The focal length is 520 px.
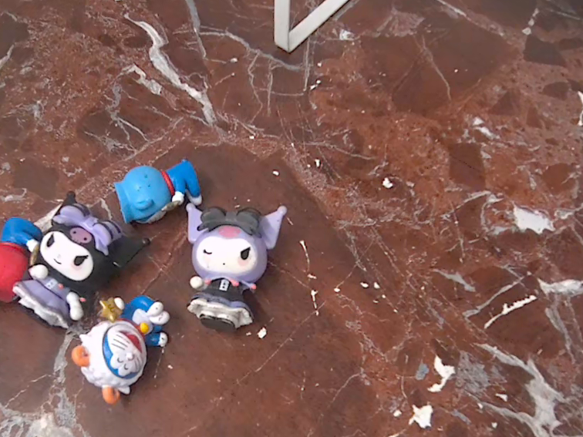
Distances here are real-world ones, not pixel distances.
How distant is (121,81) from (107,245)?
0.15 metres

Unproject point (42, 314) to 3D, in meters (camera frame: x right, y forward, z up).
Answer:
(-0.122, 0.237, -0.044)

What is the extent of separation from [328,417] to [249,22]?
273mm

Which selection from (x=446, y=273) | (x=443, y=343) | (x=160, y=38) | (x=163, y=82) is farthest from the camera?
(x=160, y=38)

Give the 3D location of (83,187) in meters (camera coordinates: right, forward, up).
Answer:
(-0.128, 0.309, 0.016)

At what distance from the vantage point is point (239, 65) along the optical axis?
1.216ft

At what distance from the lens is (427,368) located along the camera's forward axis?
254mm

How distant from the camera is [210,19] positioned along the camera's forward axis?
39.7 cm

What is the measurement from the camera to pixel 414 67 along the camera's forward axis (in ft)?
1.22

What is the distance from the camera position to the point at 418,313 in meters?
0.27

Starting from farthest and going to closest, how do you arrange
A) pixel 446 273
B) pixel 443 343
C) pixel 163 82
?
pixel 163 82, pixel 446 273, pixel 443 343

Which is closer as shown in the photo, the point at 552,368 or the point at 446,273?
the point at 552,368

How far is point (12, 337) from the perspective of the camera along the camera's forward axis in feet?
0.83

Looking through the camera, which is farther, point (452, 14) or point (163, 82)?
point (452, 14)

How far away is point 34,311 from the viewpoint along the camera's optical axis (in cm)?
23.7

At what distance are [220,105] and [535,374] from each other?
233 mm

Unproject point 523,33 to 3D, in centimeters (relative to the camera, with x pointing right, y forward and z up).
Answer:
(15.2, 39.0, 11.3)

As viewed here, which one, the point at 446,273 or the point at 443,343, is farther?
the point at 446,273

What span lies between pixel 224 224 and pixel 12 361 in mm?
127

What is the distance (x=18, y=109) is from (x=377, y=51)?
0.807 feet

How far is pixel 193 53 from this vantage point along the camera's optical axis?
37.7 centimetres

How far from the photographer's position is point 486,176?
1.053 ft

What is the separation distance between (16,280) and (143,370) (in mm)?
77
